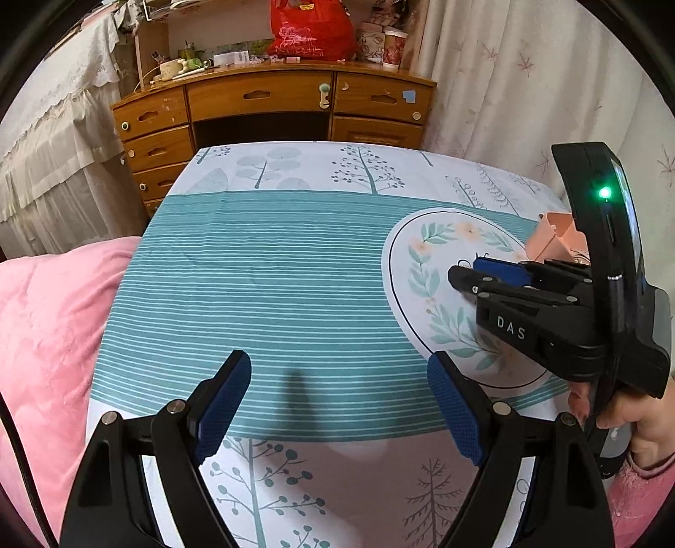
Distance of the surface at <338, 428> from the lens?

13.3 cm

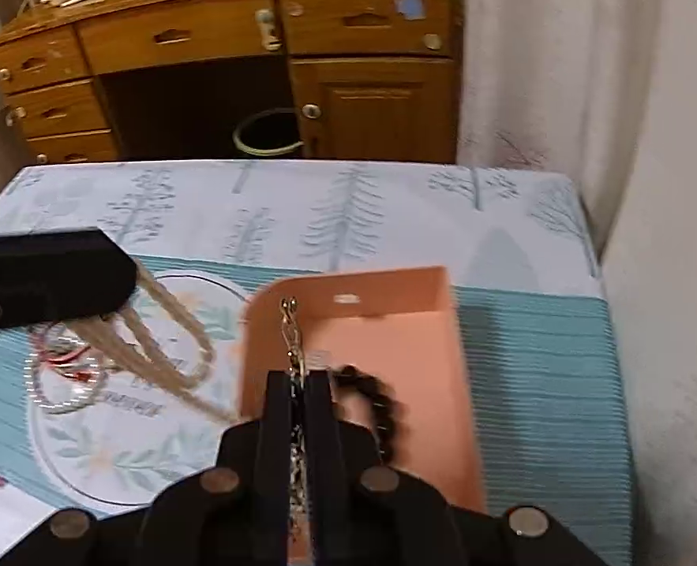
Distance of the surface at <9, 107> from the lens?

110.9 cm

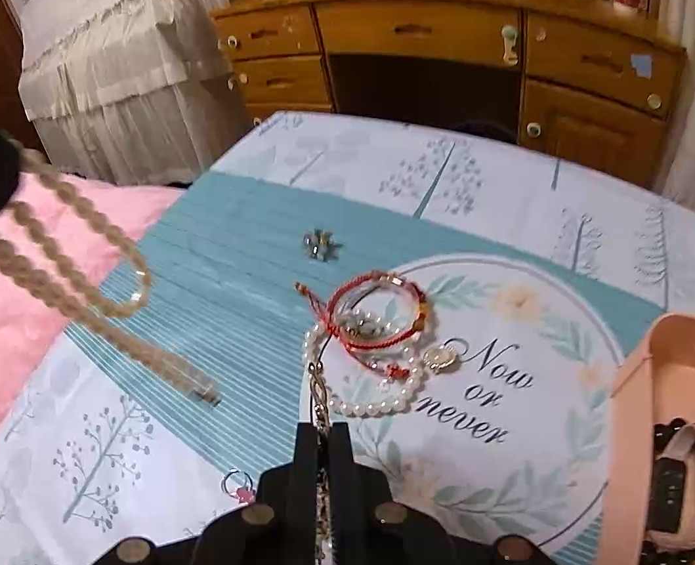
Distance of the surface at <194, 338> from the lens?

27.0 cm

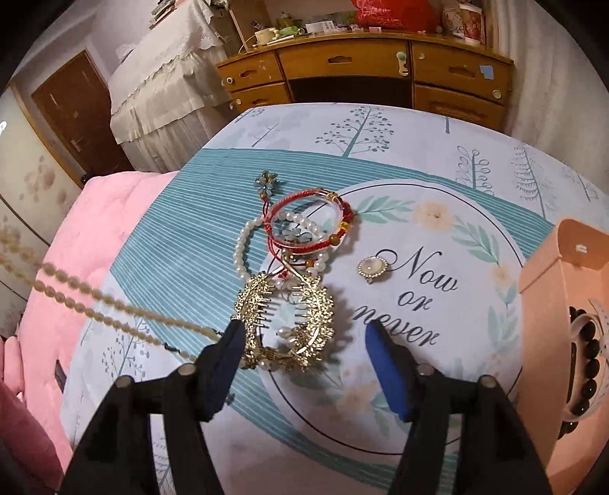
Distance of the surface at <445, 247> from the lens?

14.0 cm

